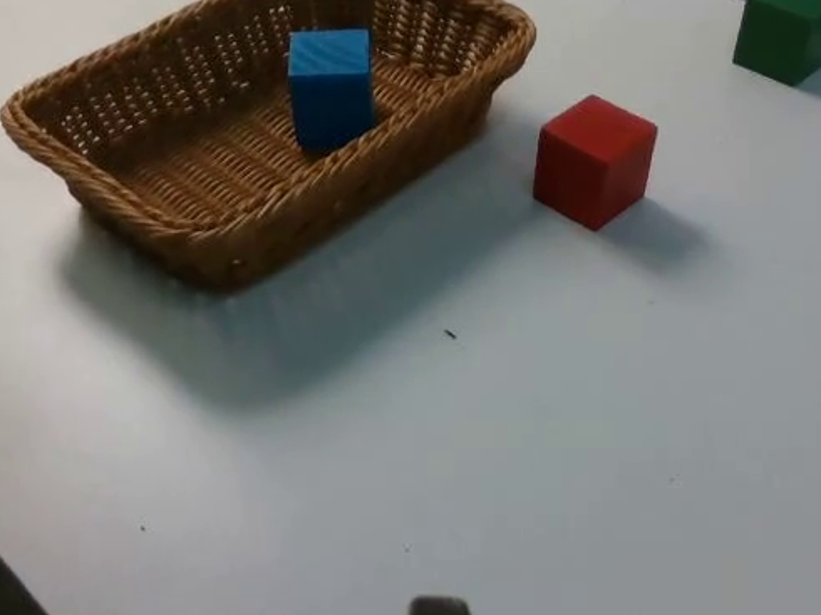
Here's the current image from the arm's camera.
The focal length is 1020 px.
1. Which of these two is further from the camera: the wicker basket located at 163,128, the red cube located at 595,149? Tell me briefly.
The wicker basket, by depth.
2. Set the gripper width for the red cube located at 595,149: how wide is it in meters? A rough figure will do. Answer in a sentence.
I'd estimate 0.07 metres.
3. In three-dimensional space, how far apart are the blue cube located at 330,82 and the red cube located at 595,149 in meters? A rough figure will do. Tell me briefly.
Somewhere around 0.16 metres.
